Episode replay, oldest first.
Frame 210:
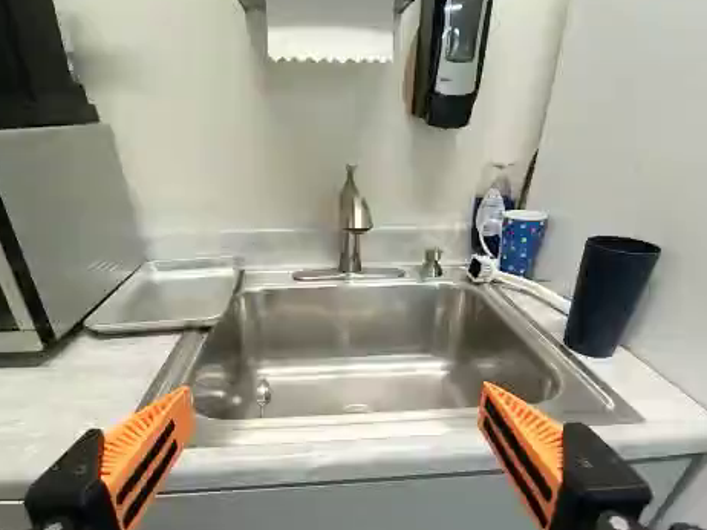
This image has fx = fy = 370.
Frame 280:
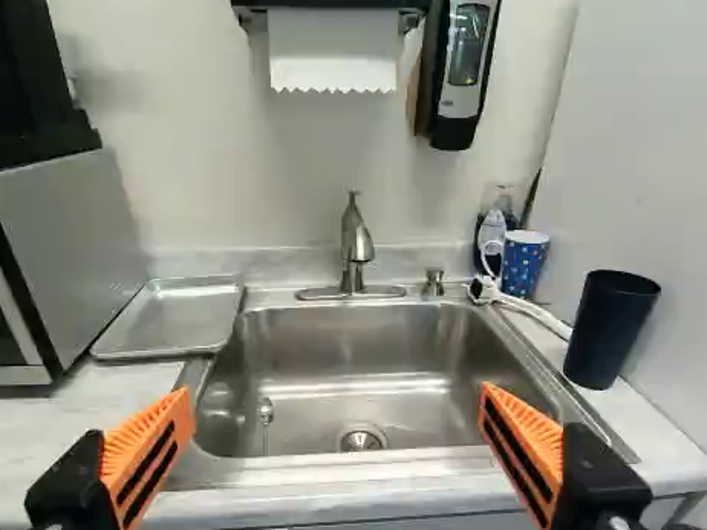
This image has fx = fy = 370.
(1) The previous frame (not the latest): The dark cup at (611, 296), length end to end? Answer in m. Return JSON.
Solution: {"result_m": 0.184}
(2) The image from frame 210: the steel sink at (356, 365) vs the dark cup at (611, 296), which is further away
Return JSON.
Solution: {"result": "steel sink"}
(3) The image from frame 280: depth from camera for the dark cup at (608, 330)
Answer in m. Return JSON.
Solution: {"result_m": 0.520}
